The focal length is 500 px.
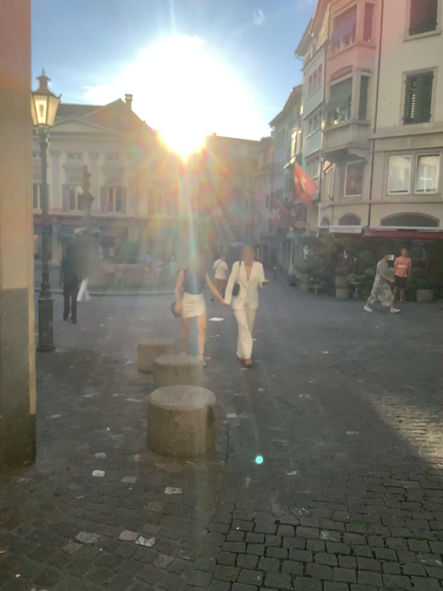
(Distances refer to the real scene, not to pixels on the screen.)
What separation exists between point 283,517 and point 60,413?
2206mm

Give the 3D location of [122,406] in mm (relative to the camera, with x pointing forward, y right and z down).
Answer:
(4375, -867, 1034)

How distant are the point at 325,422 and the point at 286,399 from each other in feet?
2.41

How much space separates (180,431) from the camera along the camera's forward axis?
3.38m

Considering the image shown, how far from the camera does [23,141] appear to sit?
2.89 m

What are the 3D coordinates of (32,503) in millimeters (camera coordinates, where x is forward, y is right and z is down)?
(2623, -996, 1133)

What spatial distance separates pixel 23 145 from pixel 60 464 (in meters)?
1.95

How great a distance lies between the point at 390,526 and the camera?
8.41 feet

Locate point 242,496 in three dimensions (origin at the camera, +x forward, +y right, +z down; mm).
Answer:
(2854, 125, 1193)

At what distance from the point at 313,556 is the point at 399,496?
0.85 metres

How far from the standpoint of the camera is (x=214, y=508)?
270cm

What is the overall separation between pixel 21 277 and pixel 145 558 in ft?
5.54

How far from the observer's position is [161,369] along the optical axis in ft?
15.8

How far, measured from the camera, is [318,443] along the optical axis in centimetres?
370

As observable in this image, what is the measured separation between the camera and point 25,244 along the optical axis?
2.95 meters

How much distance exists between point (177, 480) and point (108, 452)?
23.5 inches

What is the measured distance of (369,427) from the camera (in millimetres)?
4066

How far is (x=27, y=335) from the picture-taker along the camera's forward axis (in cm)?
298
